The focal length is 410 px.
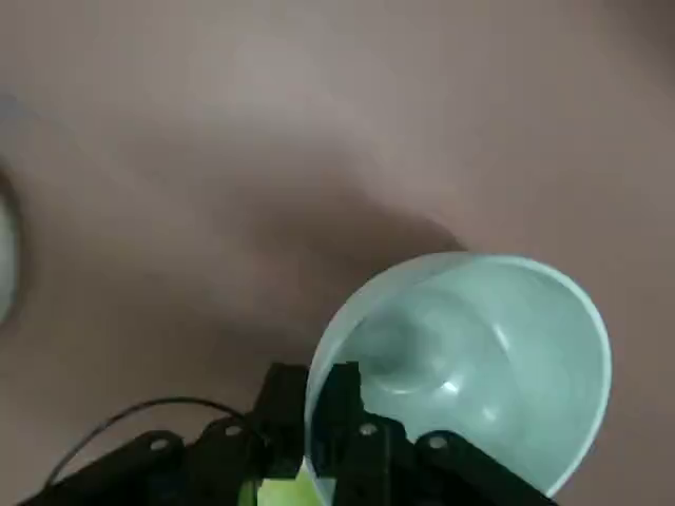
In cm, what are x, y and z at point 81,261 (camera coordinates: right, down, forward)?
(-15.8, 0.3, 24.7)

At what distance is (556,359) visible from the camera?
0.163 meters

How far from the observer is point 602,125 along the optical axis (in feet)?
0.785

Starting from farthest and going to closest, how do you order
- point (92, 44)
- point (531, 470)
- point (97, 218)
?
point (97, 218) > point (92, 44) > point (531, 470)

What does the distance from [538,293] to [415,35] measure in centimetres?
15.6

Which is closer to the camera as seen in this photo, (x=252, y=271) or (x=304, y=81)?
(x=304, y=81)

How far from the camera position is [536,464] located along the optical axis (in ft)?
0.519

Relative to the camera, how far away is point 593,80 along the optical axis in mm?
233

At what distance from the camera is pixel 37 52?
219 millimetres

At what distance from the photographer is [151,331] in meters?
0.259

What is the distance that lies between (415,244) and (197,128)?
0.474 ft

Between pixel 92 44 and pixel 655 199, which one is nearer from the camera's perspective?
pixel 92 44

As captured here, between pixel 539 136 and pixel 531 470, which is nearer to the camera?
pixel 531 470

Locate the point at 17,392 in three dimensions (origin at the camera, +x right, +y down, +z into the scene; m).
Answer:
(-0.213, 0.089, 0.266)

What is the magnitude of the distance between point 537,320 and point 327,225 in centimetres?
12.9

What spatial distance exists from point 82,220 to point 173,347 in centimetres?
9.5

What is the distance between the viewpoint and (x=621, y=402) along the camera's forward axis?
0.286 m

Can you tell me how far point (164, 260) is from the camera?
249 millimetres

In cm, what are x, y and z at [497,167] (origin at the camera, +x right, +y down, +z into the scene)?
(9.3, -5.4, 24.3)

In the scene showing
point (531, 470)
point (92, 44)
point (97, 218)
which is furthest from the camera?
point (97, 218)

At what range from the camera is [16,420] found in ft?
0.888

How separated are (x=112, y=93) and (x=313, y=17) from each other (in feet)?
0.391

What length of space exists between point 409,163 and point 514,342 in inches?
4.62
